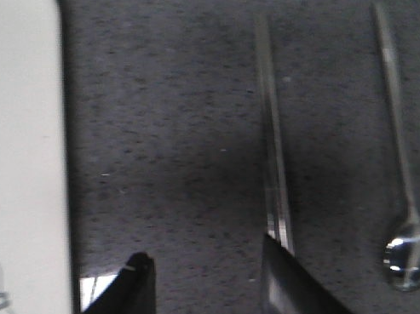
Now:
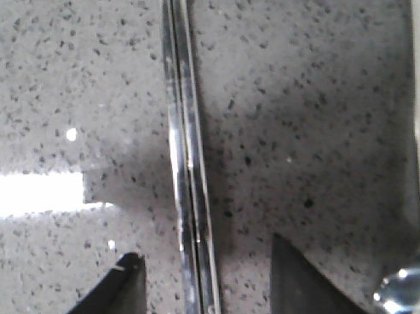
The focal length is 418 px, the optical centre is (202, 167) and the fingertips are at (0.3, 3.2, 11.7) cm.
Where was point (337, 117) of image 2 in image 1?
[354, 153]
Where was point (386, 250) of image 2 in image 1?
[388, 228]
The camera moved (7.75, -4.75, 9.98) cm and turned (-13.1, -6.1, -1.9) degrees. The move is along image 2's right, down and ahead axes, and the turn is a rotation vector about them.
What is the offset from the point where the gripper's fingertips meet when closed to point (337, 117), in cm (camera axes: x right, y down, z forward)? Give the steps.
In image 1: (354, 153)
Lens distortion: small
Corrected for the turn = (354, 153) rotated by (13.1, 6.1, 1.9) degrees = (415, 58)
Disparity in x = 415 - 337 = 78 px
Pixels from centre = 415 - 202 = 213 px
Depth = (focal length · move right - pixels from centre · move ahead) / disparity = (418 · 7.75 - 213 · 9.98) / 78 = (3239.5 - 2125.74) / 78 = 1113.76 / 78 = 14.3 cm
Right of the camera = (x - centre x) · depth / focal length = (337 - 202) · 14.3 / 418 = 4.6 cm
Down from the camera = (y - centre y) · depth / focal length = (117 - 167) · 14.3 / 418 = -1.7 cm
Offset = (right, down, depth) - fingertips = (4.6, -1.7, 14.3) - (0.3, 3.2, 11.7) = (4.3, -4.9, 2.6) cm
If I closed now, would that point be between the fingertips? no
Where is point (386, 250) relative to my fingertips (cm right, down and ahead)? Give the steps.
In image 1: (388, 228)
Lens distortion: small
Corrected for the turn = (388, 228) rotated by (13.1, 6.1, 1.9) degrees = (442, 140)
Disparity in y = 140 - 250 = -110 px
Pixels from centre = 140 - 167 = -27 px
Depth = (focal length · move down - pixels from centre · move ahead) / disparity = (418 · (-4.75) - (-27) · 9.98) / (-110) = (-1985.5 - (-269.46)) / (-110) = -1716.04 / (-110) = 15.6 cm
Right of the camera = (x - centre x) · depth / focal length = (386 - 202) · 15.6 / 418 = 6.9 cm
Down from the camera = (y - centre y) · depth / focal length = (250 - 167) · 15.6 / 418 = 3.1 cm
Offset = (right, down, depth) - fingertips = (6.9, 3.1, 15.6) - (0.3, 3.2, 11.7) = (6.6, -0.1, 3.9) cm
If I closed now, would that point be between the fingertips? no
